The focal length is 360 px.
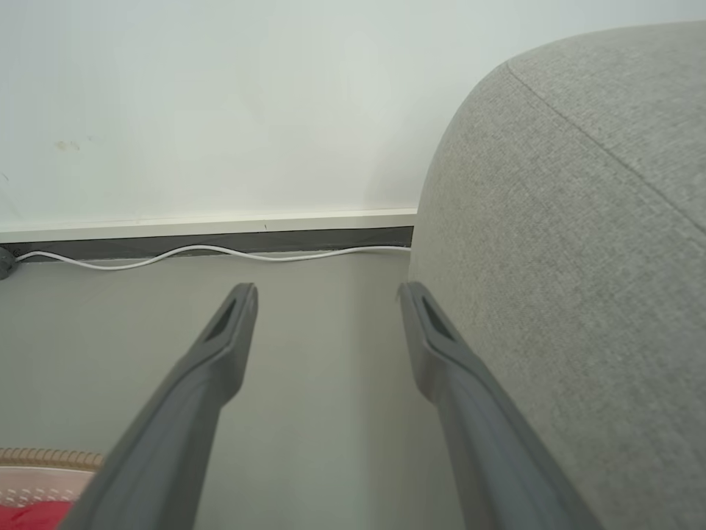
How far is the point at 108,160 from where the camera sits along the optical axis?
427 millimetres

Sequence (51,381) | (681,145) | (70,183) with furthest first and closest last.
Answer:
(70,183) → (51,381) → (681,145)

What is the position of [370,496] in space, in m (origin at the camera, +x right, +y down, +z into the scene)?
(0.015, 0.196, 0.310)

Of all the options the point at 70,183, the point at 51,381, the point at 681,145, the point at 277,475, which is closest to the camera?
the point at 681,145

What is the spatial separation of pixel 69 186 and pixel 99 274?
0.431ft

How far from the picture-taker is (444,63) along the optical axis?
37.8cm

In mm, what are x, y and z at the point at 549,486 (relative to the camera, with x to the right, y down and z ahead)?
(31, 35, 60)

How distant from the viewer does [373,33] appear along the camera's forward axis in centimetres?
35.4

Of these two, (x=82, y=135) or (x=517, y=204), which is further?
(x=82, y=135)

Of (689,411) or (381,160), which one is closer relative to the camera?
(689,411)

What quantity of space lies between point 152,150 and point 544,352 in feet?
1.497

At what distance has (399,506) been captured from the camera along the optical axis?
0.305 m

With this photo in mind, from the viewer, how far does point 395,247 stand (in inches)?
20.24

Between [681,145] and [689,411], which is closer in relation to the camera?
[689,411]

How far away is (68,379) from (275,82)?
1.345 feet

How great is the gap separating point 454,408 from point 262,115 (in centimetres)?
40.1

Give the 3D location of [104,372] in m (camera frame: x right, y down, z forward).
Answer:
(-0.288, 0.125, 0.393)

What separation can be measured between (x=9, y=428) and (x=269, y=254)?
359 mm

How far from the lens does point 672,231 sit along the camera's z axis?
113mm

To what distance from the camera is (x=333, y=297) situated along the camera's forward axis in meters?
0.467

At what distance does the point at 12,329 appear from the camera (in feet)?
1.418

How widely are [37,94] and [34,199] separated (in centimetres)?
16.5

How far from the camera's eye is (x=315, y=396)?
0.374 metres
